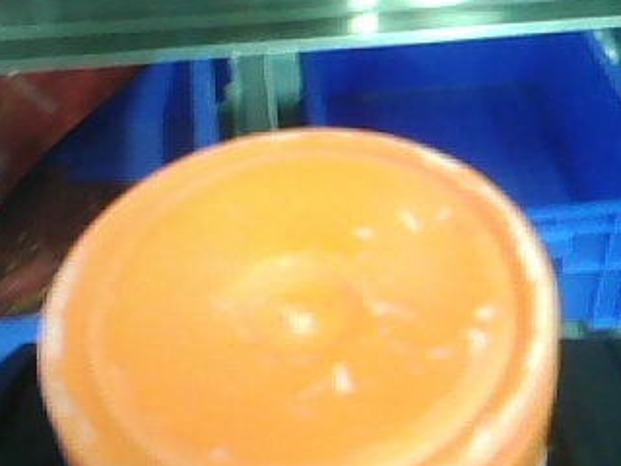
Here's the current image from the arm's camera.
Estimate depth: the orange capped container located at (297,329). Round it. Tell me briefly.
The camera is separated from the orange capped container located at (297,329) by 9cm.

Depth to the point at (231,148), please. Round it. Tell me briefly.
The point at (231,148) sits 10cm from the camera.

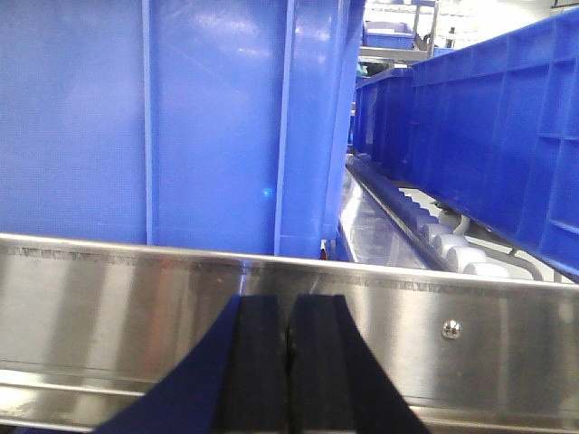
Estimate depth: the blue bin located at (181,117). Round it. Tell me briefly.
The camera is separated from the blue bin located at (181,117) by 22cm.

Depth to the point at (99,352), please. Round it. Tell me briefly.
The point at (99,352) sits 23cm from the camera.

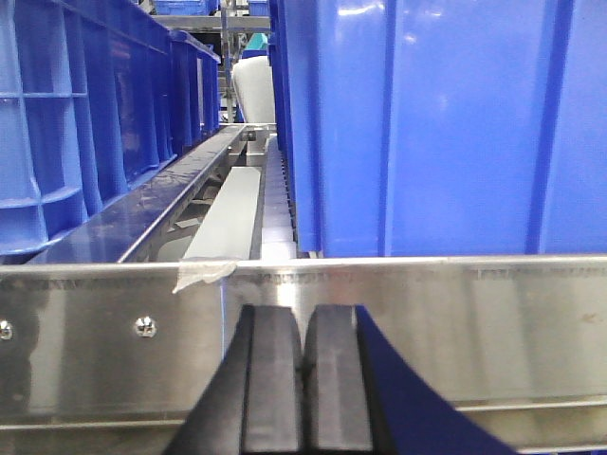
Estimate depth: the blue bin located at (436,123). Round it. Tell me briefly.
The camera is separated from the blue bin located at (436,123) by 19cm.

Depth to the point at (345,271), please. Round it. Tell me briefly.
The point at (345,271) sits 22cm from the camera.

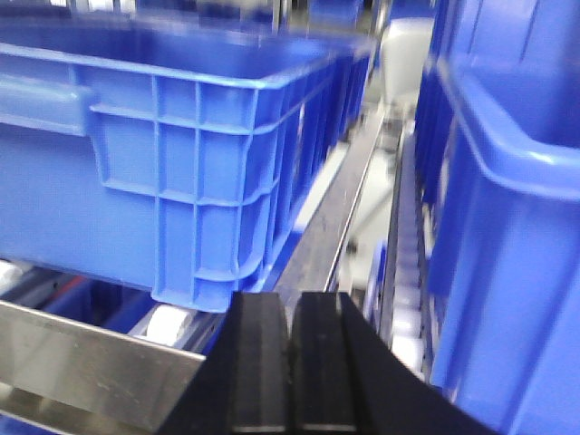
Estimate depth: the rail located at (81,363). Round it. Tell me briefly.
The camera is separated from the rail located at (81,363) by 26cm.

Depth to the point at (136,72), please. Round it. Tell me briefly.
The point at (136,72) sits 25cm from the camera.

